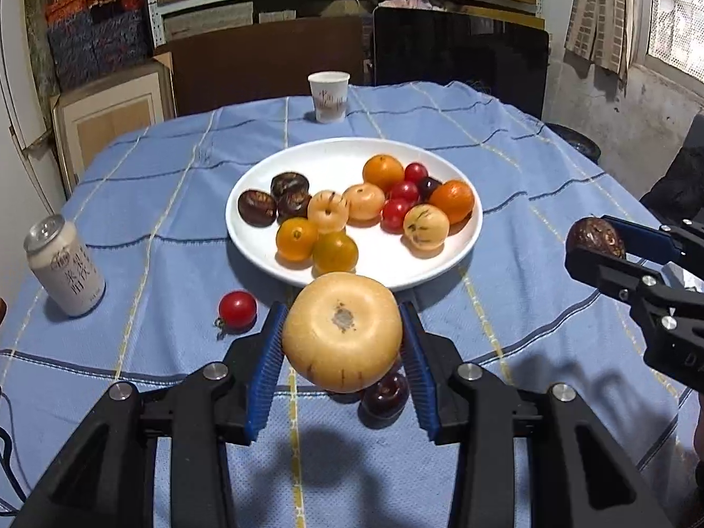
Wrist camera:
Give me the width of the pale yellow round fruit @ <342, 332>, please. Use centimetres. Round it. 4 cm
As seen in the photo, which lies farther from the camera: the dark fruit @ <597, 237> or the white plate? the white plate
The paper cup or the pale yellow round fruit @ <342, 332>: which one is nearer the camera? the pale yellow round fruit
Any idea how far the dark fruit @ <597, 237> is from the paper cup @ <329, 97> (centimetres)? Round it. 48 cm
